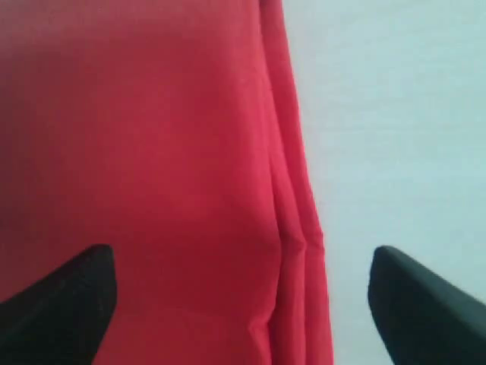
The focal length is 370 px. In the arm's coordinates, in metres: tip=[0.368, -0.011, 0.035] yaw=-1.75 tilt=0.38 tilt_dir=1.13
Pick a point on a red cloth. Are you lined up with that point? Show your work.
Red cloth: pixel (150, 140)
Where the gripper would land: (277, 227)
Gap right in the picture ≈ -0.061 m
Gap up in the picture ≈ 0.032 m
Picture right, in the arm's axes = (cos(yaw), sin(yaw)) = (cos(-1.75), sin(-1.75)) = (-0.178, -0.984)
Picture up, in the arm's axes = (-sin(yaw), cos(yaw)) = (0.984, -0.178)
Move = gap right * picture right + gap up * picture up = -0.061 * (-0.178, -0.984) + 0.032 * (0.984, -0.178) = (0.042, 0.054) m
New position = tip + move = (0.368, -0.011) + (0.042, 0.054) = (0.410, 0.043) m
Distance to move = sqrt(0.042^2 + 0.054^2) = 0.068 m
Lined up (within 0.02 m)? 0.068 >= 0.02, so no
